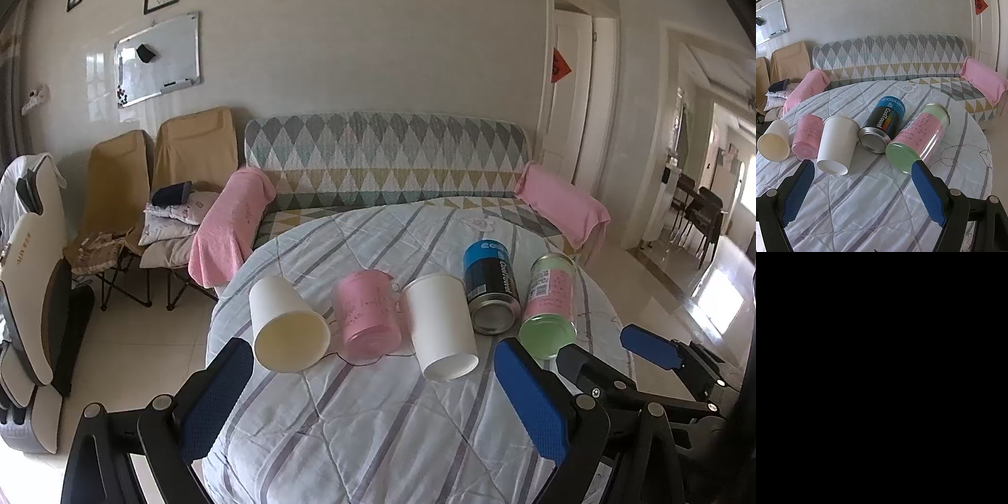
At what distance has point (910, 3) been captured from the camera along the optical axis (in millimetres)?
1127

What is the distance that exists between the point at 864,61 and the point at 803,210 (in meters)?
1.301

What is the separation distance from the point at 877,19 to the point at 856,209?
1.545 metres

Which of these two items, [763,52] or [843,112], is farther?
[763,52]

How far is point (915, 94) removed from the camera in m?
0.432

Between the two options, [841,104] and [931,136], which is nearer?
[931,136]

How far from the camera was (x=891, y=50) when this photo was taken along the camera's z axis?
49.68 inches

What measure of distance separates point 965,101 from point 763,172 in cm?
120.6

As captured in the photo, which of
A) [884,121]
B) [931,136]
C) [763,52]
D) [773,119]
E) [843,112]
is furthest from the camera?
[763,52]

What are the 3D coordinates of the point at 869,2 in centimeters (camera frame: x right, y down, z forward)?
(-6.8, -117.9, 109.7)

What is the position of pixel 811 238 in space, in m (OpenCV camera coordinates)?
(-0.091, 0.158, 0.151)

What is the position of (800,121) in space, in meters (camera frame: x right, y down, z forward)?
(-0.157, -0.007, 0.265)

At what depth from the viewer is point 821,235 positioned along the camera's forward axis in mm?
157

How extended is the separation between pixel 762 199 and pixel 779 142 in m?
0.236

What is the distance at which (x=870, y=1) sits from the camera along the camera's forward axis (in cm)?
109.4

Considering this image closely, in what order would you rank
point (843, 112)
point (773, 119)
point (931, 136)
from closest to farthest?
point (931, 136) → point (843, 112) → point (773, 119)

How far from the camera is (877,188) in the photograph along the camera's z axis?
0.220 meters

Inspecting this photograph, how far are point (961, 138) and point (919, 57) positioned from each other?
48.21 inches

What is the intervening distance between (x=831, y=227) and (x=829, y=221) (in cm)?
1.1

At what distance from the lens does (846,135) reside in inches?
9.70

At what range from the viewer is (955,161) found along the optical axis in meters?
0.245

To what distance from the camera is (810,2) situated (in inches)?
39.07

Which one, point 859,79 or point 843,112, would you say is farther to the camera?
point 859,79
